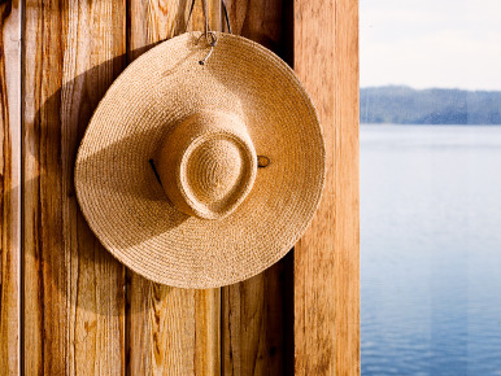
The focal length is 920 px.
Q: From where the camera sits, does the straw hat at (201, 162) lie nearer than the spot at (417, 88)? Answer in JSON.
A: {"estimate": true}
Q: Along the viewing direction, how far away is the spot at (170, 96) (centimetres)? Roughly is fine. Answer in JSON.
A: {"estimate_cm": 146}
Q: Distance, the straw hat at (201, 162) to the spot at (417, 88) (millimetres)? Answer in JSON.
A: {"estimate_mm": 1025}
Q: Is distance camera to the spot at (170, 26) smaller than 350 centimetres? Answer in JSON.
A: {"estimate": true}
